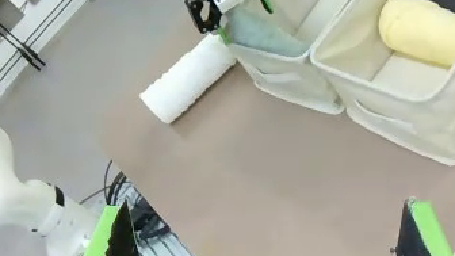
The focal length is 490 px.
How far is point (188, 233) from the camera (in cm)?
79.8
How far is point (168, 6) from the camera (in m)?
3.291
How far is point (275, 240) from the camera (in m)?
0.701
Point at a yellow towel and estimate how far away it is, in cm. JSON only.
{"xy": [432, 34], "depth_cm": 66.8}
